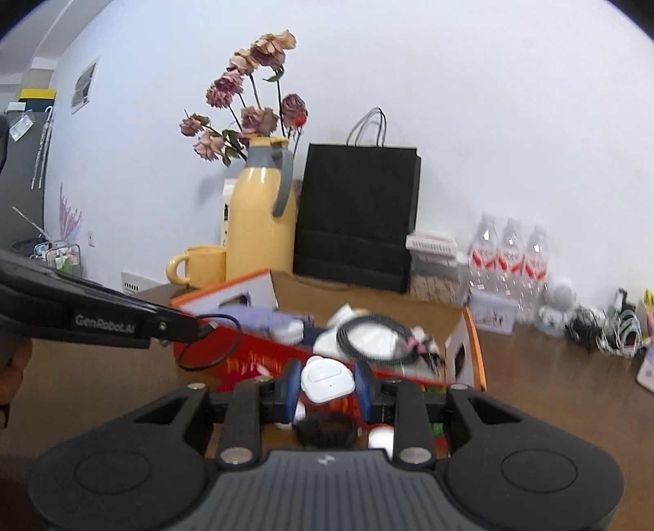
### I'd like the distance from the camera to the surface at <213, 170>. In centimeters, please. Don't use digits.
eighty-eight centimetres

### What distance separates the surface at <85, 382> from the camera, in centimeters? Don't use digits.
twenty-five centimetres

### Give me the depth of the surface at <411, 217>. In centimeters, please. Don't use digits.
fifty-nine centimetres

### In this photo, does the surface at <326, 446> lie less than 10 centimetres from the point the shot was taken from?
no

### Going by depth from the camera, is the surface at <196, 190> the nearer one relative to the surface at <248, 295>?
no

